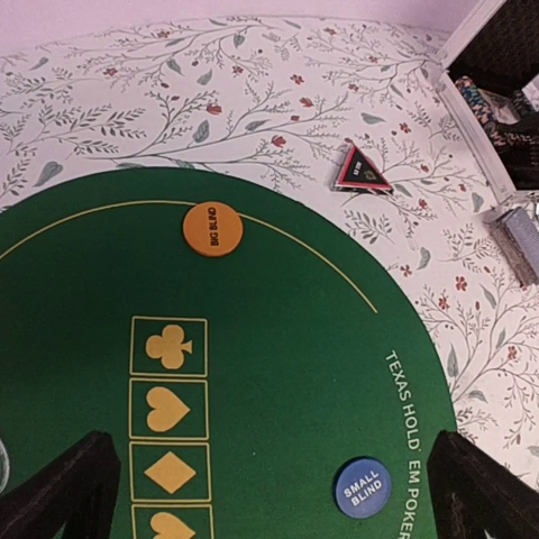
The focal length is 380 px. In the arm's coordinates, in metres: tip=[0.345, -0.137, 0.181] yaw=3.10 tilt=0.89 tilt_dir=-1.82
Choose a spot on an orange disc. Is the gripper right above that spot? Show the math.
Orange disc: pixel (211, 227)
Spot straight below the gripper: (212, 436)
Gap right in the picture ≈ -0.010 m
Gap up in the picture ≈ 0.161 m
Picture right, in the arm's axes = (cos(yaw), sin(yaw)) = (cos(3.10), sin(3.10)) = (-0.999, 0.042)
Picture up, in the arm's axes = (-sin(yaw), cos(yaw)) = (-0.042, -0.999)
Move = gap right * picture right + gap up * picture up = -0.010 * (-0.999, 0.042) + 0.161 * (-0.042, -0.999) = (0.003, -0.161) m
Target = tip + move = (0.345, -0.137) + (0.003, -0.161) = (0.348, -0.298) m
Distance to move = sqrt(0.003^2 + (-0.161)^2) = 0.161 m
Lined up (within 0.02 m)? 0.161 >= 0.02, so no
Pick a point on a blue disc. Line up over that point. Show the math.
Blue disc: pixel (363, 489)
Spot straight below the gripper: (212, 436)
Gap right in the picture ≈ 0.113 m
Gap up in the picture ≈ -0.043 m
Picture right, in the arm's axes = (cos(yaw), sin(yaw)) = (cos(3.10), sin(3.10)) = (-0.999, 0.042)
Picture up, in the arm's axes = (-sin(yaw), cos(yaw)) = (-0.042, -0.999)
Move = gap right * picture right + gap up * picture up = 0.113 * (-0.999, 0.042) + (-0.043) * (-0.042, -0.999) = (-0.111, 0.048) m
Target = tip + move = (0.345, -0.137) + (-0.111, 0.048) = (0.234, -0.089) m
Distance to move = sqrt((-0.111)^2 + 0.048^2) = 0.121 m
Lined up already (within 0.02 m)? 0.121 >= 0.02, so no
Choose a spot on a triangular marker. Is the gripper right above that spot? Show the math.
Triangular marker: pixel (361, 171)
Spot straight below the gripper: (212, 436)
Gap right in the picture ≈ 0.129 m
Gap up in the picture ≈ 0.242 m
Picture right, in the arm's axes = (cos(yaw), sin(yaw)) = (cos(3.10), sin(3.10)) = (-0.999, 0.042)
Picture up, in the arm's axes = (-sin(yaw), cos(yaw)) = (-0.042, -0.999)
Move = gap right * picture right + gap up * picture up = 0.129 * (-0.999, 0.042) + 0.242 * (-0.042, -0.999) = (-0.139, -0.236) m
Target = tip + move = (0.345, -0.137) + (-0.139, -0.236) = (0.206, -0.373) m
Distance to move = sqrt((-0.139)^2 + (-0.236)^2) = 0.274 m
Lined up (within 0.02 m)? 0.274 >= 0.02, so no
